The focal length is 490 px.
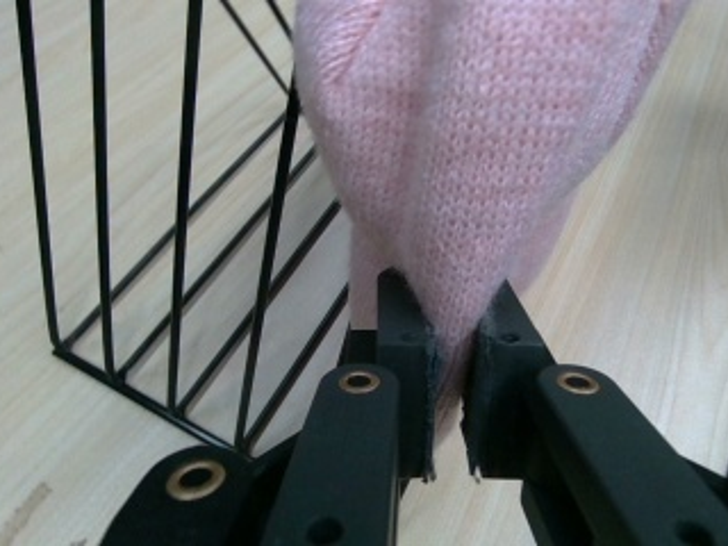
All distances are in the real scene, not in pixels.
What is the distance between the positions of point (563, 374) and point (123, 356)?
20.1 centimetres

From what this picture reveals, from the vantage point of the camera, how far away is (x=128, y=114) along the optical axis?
0.994 ft

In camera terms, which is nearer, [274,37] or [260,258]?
[260,258]

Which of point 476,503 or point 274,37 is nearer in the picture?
point 476,503

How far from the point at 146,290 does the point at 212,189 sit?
6.5 centimetres

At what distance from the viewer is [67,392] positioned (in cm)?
21.2

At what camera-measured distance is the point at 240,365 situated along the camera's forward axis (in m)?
0.221

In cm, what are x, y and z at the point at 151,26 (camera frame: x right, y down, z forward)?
(-14.8, -17.3, 35.0)

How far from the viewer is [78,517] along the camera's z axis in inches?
7.36

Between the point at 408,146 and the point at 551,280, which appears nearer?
the point at 408,146

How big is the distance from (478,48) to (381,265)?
0.048 m

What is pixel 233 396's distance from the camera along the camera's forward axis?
0.212 m

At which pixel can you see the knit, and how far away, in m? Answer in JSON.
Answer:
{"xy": [481, 146], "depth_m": 0.075}

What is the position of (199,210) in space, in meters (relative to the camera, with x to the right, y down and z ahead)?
(-0.087, -0.033, 0.265)

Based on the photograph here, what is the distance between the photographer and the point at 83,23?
350 mm

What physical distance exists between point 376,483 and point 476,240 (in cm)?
4.4

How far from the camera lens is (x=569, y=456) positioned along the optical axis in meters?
0.058

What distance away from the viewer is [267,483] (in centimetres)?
6.1
